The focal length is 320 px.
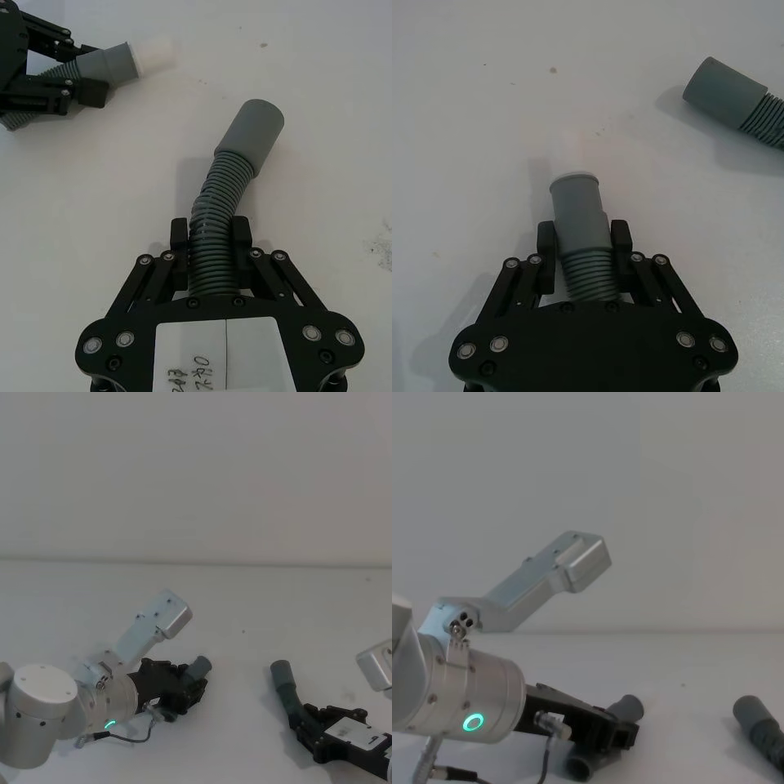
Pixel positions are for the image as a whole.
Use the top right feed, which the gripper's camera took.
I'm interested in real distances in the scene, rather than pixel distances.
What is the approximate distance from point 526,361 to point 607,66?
16.4 centimetres

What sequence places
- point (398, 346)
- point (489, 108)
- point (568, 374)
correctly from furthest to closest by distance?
1. point (489, 108)
2. point (398, 346)
3. point (568, 374)

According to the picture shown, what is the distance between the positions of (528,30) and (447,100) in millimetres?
72

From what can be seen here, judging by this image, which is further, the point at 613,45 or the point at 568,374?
the point at 613,45

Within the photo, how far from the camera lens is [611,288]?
0.412 feet

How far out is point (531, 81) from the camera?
0.575ft

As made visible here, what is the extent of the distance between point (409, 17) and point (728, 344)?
235 millimetres

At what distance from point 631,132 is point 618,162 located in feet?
0.069

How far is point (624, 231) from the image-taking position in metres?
0.141

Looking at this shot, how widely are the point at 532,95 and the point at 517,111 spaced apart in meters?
0.014

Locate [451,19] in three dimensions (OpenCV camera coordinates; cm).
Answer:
(-8.5, -11.0, 19.4)

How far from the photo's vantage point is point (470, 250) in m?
0.131

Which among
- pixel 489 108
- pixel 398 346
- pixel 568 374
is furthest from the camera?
pixel 489 108

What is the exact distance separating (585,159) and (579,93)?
0.044 m

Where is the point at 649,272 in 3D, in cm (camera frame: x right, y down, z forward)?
(2.3, 2.9, 12.2)

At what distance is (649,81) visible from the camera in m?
0.189

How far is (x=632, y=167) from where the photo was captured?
0.159m

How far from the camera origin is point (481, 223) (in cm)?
13.7

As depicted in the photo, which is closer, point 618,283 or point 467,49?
point 618,283

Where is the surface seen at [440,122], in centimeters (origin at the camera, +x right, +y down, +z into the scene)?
(-7.3, -3.7, 15.5)

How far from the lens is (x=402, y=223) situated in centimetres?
13.0

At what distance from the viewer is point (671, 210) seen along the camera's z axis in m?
0.150

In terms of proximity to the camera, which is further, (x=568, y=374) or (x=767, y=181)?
(x=767, y=181)
